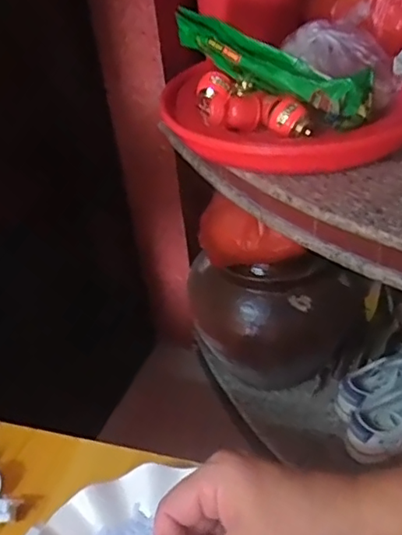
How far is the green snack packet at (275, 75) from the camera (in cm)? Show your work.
Endpoints: (180, 41), (372, 104)
Real span ≈ 25.7 cm
Apparent span = √((372 - 180)² + (104 - 41)²) = 202 px
Focal length ≈ 570 px
Depth = focal length × real span / apparent span = 570 × 25.7 / 202 = 72.5 cm
